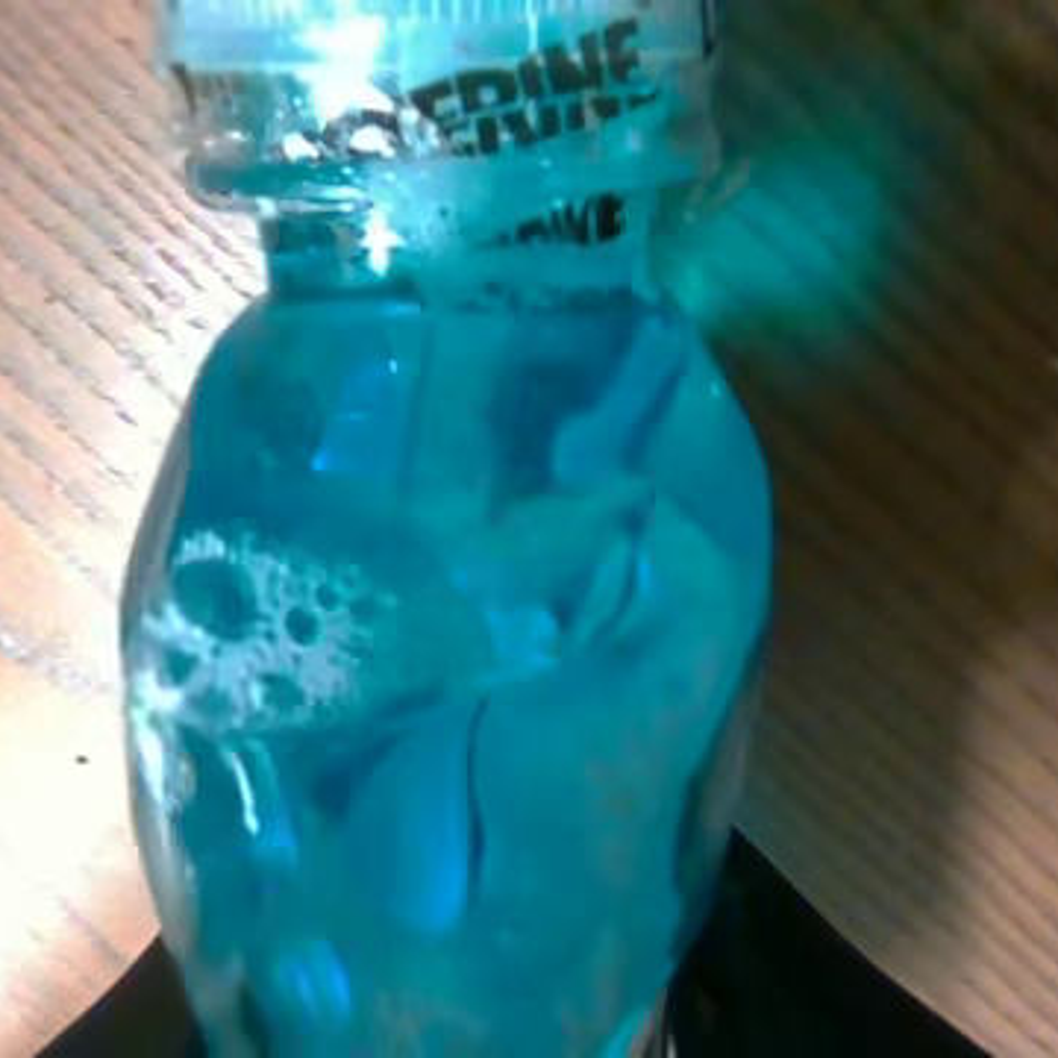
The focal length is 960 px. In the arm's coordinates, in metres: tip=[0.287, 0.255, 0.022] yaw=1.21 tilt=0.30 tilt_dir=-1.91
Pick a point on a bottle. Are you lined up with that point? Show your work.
Bottle: pixel (442, 648)
Where the gripper would land: (534, 691)
Offset right in the image ≈ 0.003 m
Offset up in the image ≈ 0.037 m
Image right, in the arm's axes = (cos(yaw), sin(yaw)) = (cos(1.21), sin(1.21)) = (0.353, 0.936)
Image up, in the arm's axes = (-sin(yaw), cos(yaw)) = (-0.936, 0.353)
Move = offset right · image right + offset up · image up = 0.003 · (0.353, 0.936) + 0.037 · (-0.936, 0.353) = (-0.034, 0.016) m
New position = tip + move = (0.287, 0.255) + (-0.034, 0.016) = (0.253, 0.271) m
Distance to move = √((-0.034)² + 0.016²) = 0.038 m
Lined up (within 0.02 m)? 0.038 ≥ 0.02, so no
